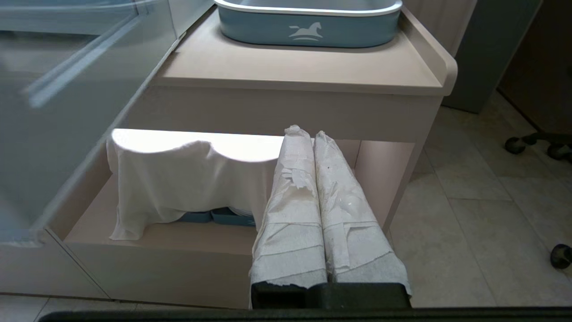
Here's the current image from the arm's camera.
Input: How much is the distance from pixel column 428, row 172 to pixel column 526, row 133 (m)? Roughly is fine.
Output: 0.79
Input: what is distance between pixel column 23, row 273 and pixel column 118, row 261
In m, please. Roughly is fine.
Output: 0.37
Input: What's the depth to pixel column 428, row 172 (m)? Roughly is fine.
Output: 1.53
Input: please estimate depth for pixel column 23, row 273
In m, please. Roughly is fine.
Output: 0.91
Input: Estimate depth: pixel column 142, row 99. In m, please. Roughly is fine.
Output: 0.46
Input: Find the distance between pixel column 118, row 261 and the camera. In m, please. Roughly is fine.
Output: 0.83
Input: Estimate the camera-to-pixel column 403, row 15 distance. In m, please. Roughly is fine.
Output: 0.55
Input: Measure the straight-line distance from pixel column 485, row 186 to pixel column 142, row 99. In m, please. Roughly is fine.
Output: 1.62
